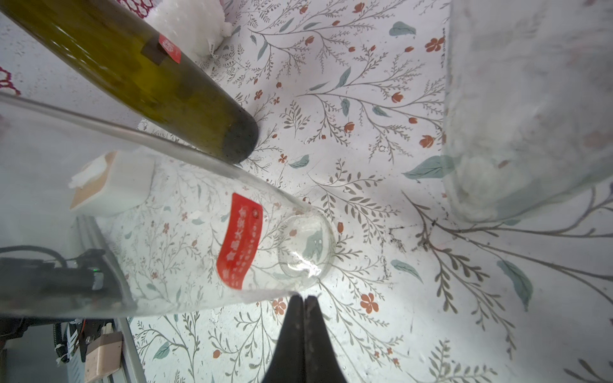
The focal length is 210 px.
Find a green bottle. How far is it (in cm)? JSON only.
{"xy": [122, 55], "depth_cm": 18.0}
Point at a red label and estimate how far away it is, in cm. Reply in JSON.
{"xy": [171, 48], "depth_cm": 20.4}
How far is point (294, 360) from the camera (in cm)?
6.2
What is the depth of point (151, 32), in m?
0.192
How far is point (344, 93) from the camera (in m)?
0.255
